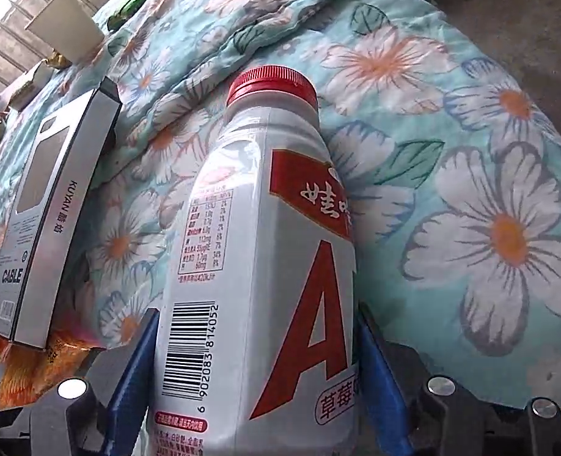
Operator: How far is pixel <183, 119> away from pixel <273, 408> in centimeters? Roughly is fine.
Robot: 20 centimetres
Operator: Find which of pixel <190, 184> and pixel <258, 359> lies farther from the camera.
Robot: Pixel <190, 184>
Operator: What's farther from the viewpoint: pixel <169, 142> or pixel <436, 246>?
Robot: Pixel <169, 142>
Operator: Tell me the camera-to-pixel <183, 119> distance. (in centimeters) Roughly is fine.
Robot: 23 centimetres
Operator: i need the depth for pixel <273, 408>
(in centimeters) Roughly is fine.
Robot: 8 centimetres
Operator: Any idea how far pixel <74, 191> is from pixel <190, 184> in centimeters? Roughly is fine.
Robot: 9 centimetres
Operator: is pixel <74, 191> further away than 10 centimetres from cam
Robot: Yep
